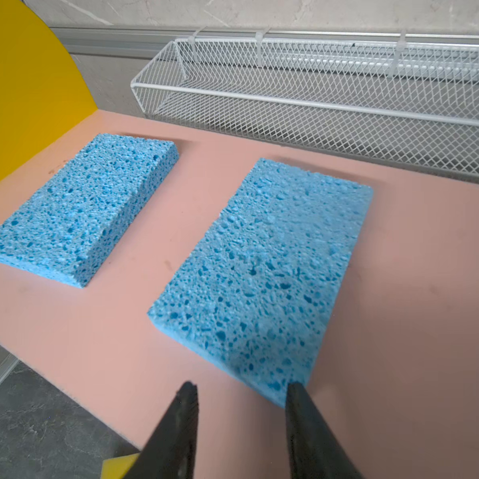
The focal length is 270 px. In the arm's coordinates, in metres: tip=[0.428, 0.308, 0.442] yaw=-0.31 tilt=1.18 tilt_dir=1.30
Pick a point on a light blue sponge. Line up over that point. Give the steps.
Light blue sponge: pixel (63, 232)
Spot straight below the gripper: (244, 407)
Error right in the image ≈ -0.110 m
Error up in the image ≈ 0.089 m
Image right, in the arm's axes = (cos(yaw), sin(yaw)) = (cos(-0.31), sin(-0.31)) = (0.952, -0.305)
Image up, in the arm's axes = (-sin(yaw), cos(yaw)) = (0.305, 0.952)
Move = error right × image right + error up × image up = -0.110 × (0.952, -0.305) + 0.089 × (0.305, 0.952) = (-0.078, 0.118) m
New position = tip + move = (0.428, 0.308) + (-0.078, 0.118) = (0.350, 0.426) m
Distance to move = √((-0.078)² + 0.118²) = 0.141 m
Already lined up (within 0.02 m)? 0.141 ≥ 0.02, so no
